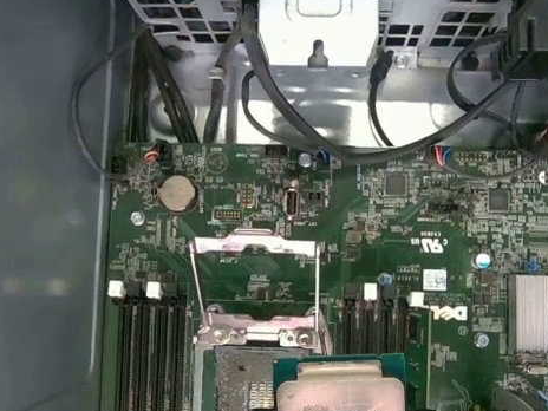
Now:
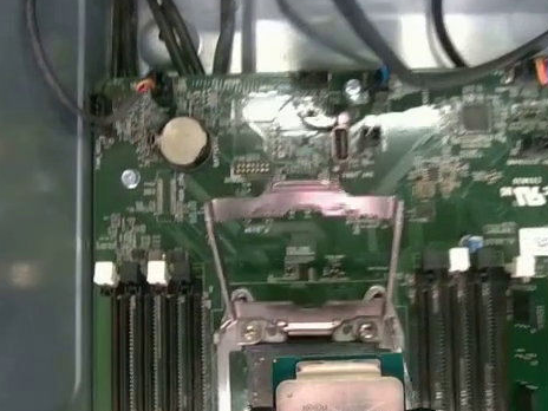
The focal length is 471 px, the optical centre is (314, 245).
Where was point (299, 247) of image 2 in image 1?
[259, 275]
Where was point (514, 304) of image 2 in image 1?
[410, 325]
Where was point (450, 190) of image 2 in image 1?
[373, 238]
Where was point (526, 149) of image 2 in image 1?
[431, 210]
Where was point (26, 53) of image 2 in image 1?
[70, 134]
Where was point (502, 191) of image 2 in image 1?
[412, 241]
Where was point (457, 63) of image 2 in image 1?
[386, 142]
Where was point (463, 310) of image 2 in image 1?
[377, 328]
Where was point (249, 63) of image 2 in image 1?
[231, 132]
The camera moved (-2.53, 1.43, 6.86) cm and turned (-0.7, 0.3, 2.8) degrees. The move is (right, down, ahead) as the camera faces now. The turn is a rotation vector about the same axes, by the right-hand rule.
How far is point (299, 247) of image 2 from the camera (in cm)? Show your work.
In image 1: (259, 275)
Lens distortion: small
Without the rotation = (259, 275) rotated by (0.7, -0.3, -2.8) degrees = (258, 272)
Disparity in x = 258 − 299 = -41 px
Pixels from centre = 258 − 314 = -56 px
Depth = (focal length × move right − pixels from centre × move ahead) ÷ disparity = (471 × (-2.53) − (-56) × 6.86) ÷ (-41) = (-1191.63 − (-384.16)) ÷ (-41) = -807.47 ÷ (-41) = 19.7 cm
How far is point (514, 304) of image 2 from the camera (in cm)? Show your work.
In image 1: (410, 325)
Lens distortion: small
Without the rotation = (410, 325) rotated by (0.7, -0.3, -2.8) degrees = (411, 314)
Disparity in x = 411 − 514 = -103 px
Pixels from centre = 411 − 314 = 97 px
Depth = (focal length × move right − pixels from centre × move ahead) ÷ disparity = (471 × (-2.53) − 97 × 6.86) ÷ (-103) = (-1191.63 − 665.42) ÷ (-103) = -1857.05 ÷ (-103) = 18.0 cm
